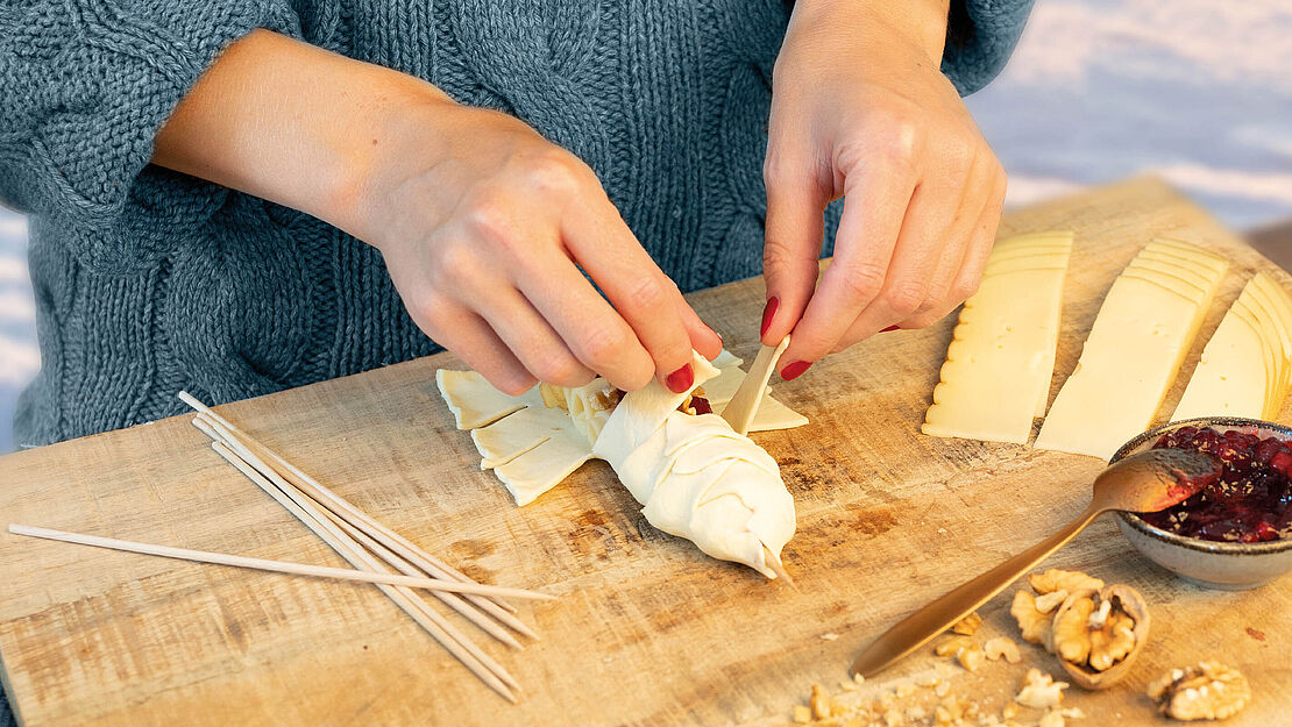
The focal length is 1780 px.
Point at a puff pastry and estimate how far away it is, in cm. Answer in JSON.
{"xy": [643, 455], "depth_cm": 60.8}
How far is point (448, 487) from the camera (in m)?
0.626
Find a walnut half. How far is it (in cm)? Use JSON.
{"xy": [1100, 634], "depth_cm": 53.7}
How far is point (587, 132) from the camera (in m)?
0.706
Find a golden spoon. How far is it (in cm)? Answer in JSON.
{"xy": [1112, 493], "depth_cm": 57.2}
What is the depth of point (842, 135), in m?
0.598
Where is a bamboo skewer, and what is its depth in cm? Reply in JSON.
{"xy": [269, 565], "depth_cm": 58.6}
